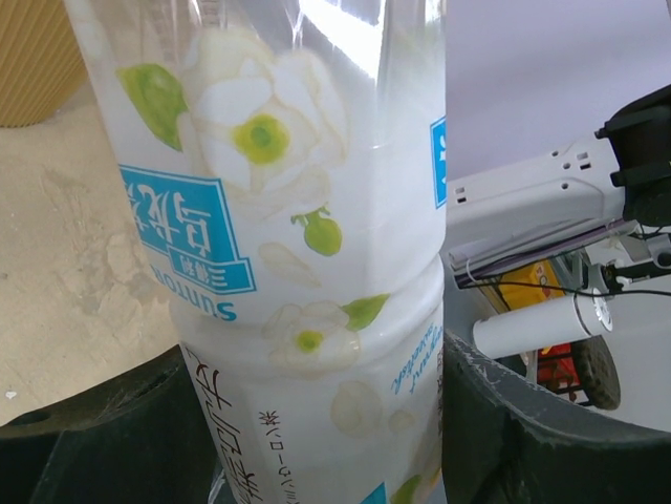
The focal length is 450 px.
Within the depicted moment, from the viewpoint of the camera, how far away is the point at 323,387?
0.284 feet

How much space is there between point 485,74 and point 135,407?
2.187ft

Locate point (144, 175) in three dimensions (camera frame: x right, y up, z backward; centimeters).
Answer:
(-3.1, 1.2, -7.4)

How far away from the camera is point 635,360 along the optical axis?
7.962 ft

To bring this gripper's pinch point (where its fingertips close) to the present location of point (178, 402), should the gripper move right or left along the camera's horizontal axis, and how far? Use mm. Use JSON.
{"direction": "left", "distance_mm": 32}

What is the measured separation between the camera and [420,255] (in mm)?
87

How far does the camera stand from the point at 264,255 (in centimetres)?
7.5

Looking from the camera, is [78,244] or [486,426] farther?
[78,244]

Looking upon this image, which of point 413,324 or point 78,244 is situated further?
point 78,244

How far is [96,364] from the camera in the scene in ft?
1.159

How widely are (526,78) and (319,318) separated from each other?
2.131 ft

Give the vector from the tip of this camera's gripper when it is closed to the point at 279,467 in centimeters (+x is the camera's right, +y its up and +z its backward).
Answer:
(-1.1, -2.0, 5.3)

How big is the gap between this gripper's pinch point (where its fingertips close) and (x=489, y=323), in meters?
0.665

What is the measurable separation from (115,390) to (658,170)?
38.4 centimetres

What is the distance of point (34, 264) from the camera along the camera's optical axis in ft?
1.140

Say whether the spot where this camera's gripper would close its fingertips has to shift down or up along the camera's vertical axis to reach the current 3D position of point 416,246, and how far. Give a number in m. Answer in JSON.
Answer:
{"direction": "up", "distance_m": 0.027}

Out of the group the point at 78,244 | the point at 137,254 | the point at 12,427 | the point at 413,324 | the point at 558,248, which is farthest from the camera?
the point at 558,248

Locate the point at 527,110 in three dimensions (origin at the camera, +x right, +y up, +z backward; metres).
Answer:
(0.278, 0.204, -0.641)

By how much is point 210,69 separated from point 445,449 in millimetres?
106

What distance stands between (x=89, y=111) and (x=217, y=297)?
1.393 ft

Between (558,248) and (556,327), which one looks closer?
(556,327)

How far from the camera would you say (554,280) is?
95.4 cm

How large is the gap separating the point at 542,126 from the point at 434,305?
0.652 metres

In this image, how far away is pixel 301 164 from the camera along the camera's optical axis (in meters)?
0.070

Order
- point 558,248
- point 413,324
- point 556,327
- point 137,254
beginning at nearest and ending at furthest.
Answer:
point 413,324, point 137,254, point 556,327, point 558,248

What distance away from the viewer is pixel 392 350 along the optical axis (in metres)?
0.089

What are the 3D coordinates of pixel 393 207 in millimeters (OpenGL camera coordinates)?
(10, 8, -79)
